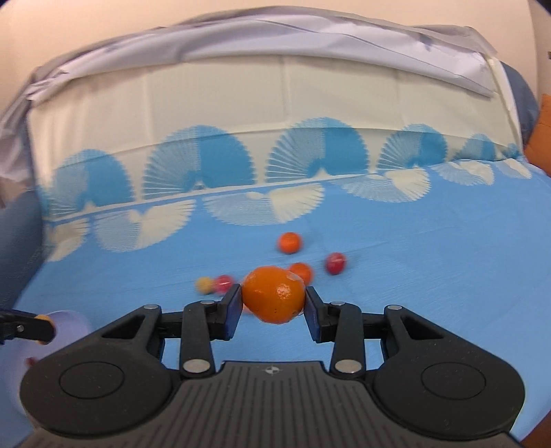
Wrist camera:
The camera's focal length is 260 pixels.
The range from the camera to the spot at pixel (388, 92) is 56.6 centimetres.
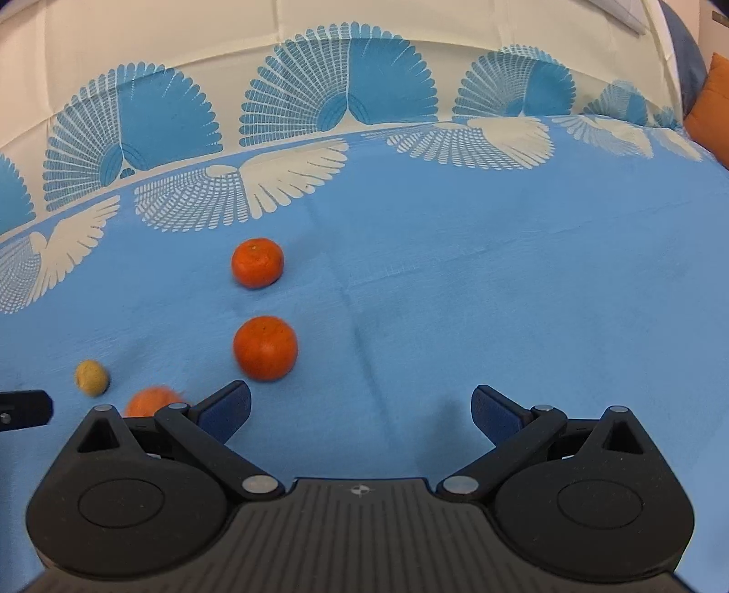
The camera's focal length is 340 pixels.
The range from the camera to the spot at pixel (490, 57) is 38.3 centimetres.
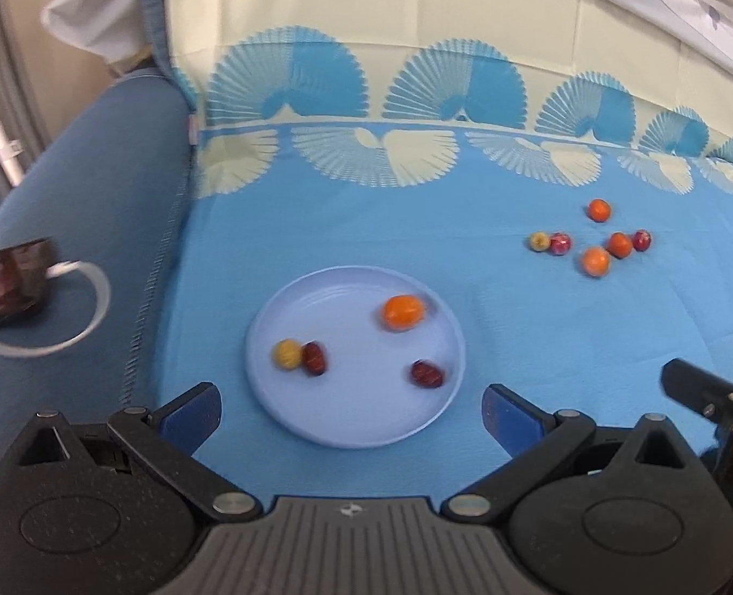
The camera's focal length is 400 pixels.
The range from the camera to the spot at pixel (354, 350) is 38.3 centimetres.
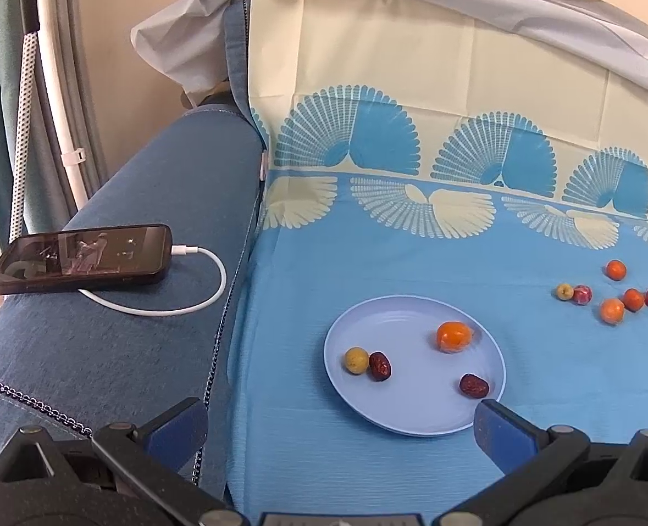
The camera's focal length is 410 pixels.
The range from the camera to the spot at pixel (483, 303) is 52.7 centimetres.
